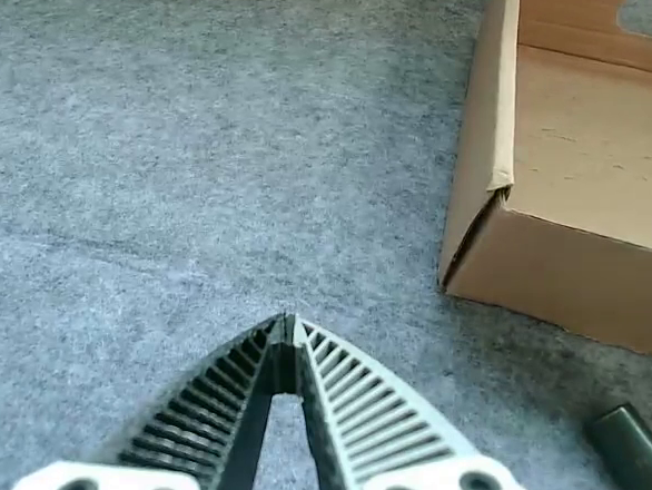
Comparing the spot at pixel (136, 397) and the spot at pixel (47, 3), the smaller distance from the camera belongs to the spot at pixel (136, 397).
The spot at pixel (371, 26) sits 28.3 cm from the camera.
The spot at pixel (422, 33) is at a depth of 28.4 cm.
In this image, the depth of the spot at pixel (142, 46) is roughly 25.4 cm.
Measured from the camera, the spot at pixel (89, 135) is 22.0 cm away.
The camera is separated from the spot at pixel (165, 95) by 23.8 cm.
